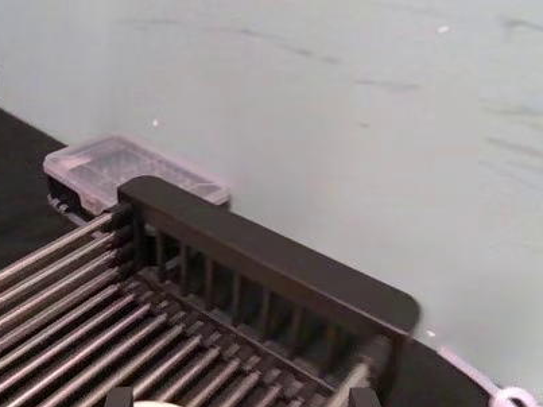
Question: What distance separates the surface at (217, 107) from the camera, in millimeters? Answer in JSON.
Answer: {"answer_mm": 440}

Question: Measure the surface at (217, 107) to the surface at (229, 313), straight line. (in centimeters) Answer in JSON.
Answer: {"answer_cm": 17.3}

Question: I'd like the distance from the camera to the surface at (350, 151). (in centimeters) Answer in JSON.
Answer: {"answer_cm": 37.1}

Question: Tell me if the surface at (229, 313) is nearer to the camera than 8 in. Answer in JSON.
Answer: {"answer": false}

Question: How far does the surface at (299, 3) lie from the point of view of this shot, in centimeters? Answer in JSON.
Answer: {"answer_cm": 35.4}

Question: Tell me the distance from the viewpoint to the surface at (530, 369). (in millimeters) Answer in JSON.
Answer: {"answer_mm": 346}

